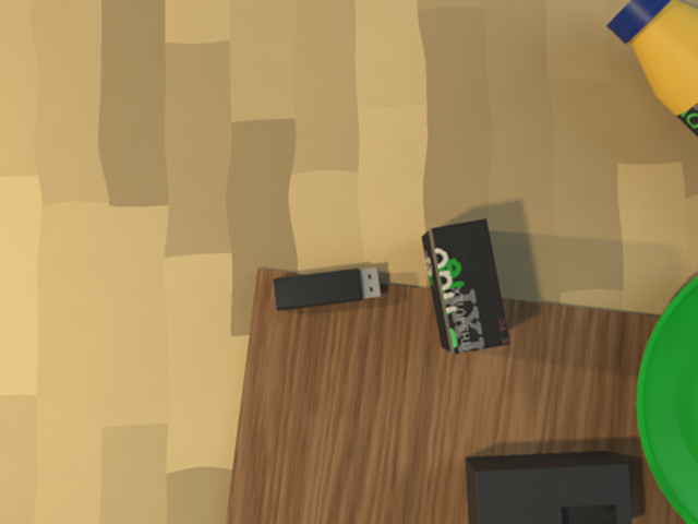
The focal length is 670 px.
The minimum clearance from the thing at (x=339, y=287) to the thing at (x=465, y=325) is 2.4 centimeters.
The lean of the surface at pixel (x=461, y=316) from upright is 90°.
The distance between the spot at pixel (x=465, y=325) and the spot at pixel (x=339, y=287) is 6.5 centimeters.
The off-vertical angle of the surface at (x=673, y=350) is 68°.
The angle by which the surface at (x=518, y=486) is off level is 0°.
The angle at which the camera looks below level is 87°.
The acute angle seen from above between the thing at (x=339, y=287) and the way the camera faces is 83°.
